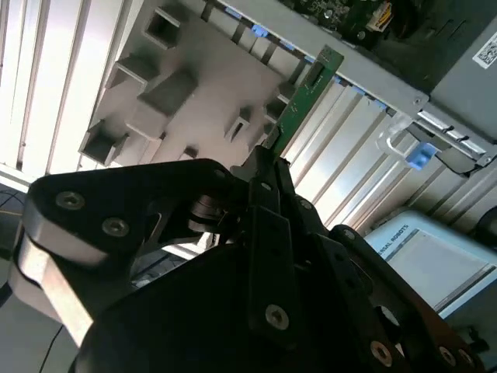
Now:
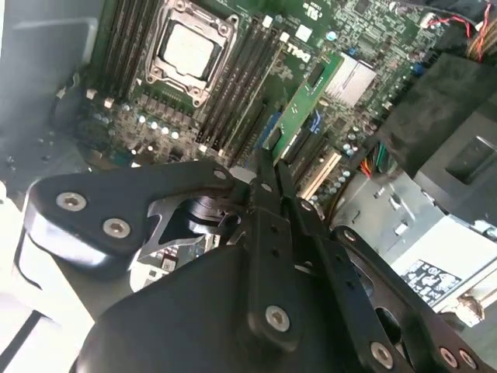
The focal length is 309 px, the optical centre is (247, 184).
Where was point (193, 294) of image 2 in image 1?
on the gripper
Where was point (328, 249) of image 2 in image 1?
on the gripper
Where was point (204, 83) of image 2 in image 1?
out of view
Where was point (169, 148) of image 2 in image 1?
out of view
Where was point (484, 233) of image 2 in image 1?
out of view
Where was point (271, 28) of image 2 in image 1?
out of view
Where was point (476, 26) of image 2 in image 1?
out of view
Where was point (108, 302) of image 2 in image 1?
on the gripper
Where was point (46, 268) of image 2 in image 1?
on the gripper
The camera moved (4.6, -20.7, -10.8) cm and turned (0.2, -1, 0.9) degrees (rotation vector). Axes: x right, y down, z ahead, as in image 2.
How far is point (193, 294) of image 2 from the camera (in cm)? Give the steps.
In image 1: it moves with the camera, so can't triangulate
Depth ≈ 7.0 cm
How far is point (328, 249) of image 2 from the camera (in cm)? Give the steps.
In image 1: it moves with the camera, so can't triangulate
Depth ≈ 9.8 cm
